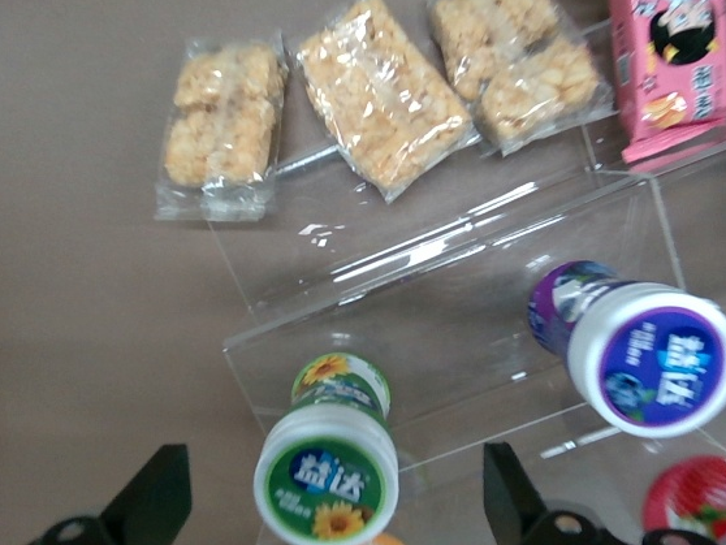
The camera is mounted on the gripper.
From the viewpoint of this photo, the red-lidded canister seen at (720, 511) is 0.172 meters away.
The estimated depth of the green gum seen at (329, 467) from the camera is 0.184 meters.
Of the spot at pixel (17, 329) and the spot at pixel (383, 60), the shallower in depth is the spot at pixel (383, 60).
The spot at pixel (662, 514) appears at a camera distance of 0.190 meters.
